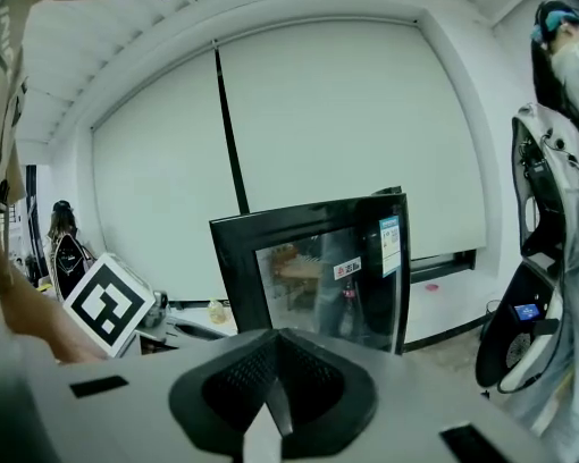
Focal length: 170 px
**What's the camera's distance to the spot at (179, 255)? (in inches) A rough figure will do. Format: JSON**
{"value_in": 45}

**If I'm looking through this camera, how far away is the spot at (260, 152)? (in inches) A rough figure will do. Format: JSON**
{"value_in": 41}

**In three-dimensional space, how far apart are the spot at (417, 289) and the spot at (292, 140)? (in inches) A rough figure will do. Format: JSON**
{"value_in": 52}

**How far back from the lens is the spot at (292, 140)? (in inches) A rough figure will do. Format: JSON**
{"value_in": 40}

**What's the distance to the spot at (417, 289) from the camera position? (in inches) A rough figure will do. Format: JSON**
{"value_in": 40}

